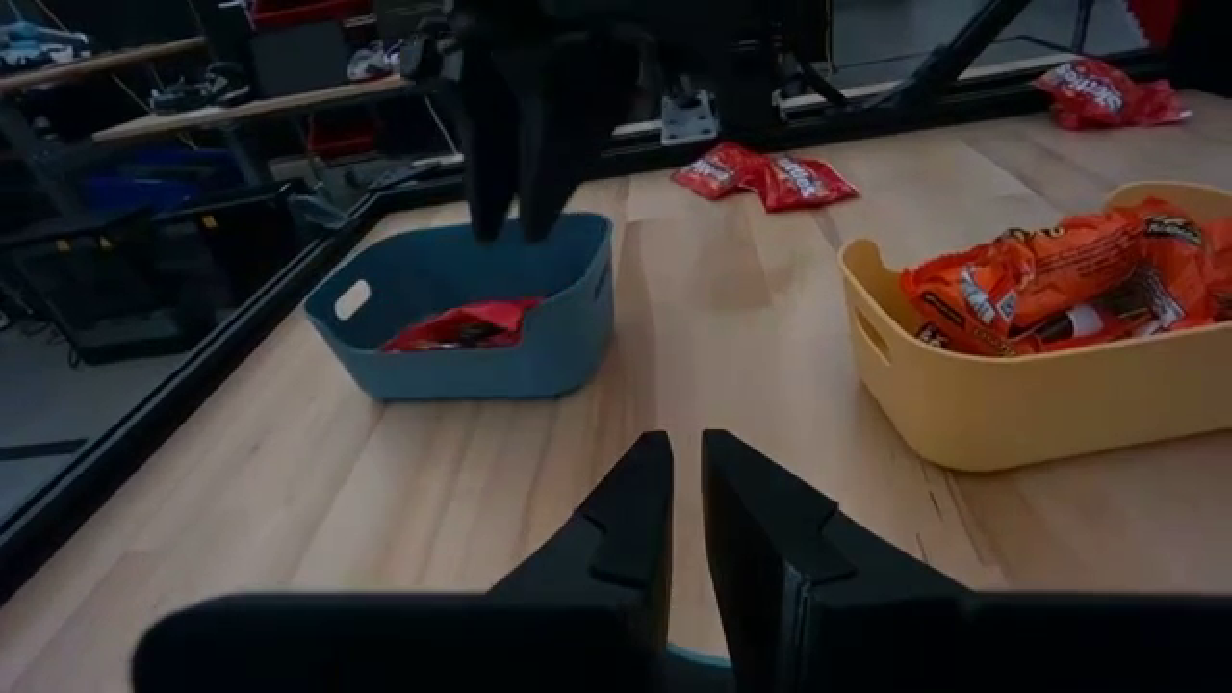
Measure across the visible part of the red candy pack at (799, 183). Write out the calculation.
Physical size ≈ 7.8 cm
Edge pixels: (745, 183), (849, 183)
Size in pixels = 849 - 745 = 104 px
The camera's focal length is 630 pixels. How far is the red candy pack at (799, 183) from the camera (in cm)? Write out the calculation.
Distance from the camera = focal length × physical size / size in pixels = 630 × 7.8 / 104 = 47.2 cm
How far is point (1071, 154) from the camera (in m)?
0.446
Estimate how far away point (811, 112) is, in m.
0.574
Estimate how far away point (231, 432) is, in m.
0.339
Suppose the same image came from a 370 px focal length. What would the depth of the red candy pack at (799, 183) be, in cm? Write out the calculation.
Distance from the camera = focal length × physical size / size in pixels = 370 × 7.8 / 104 = 27.8 cm
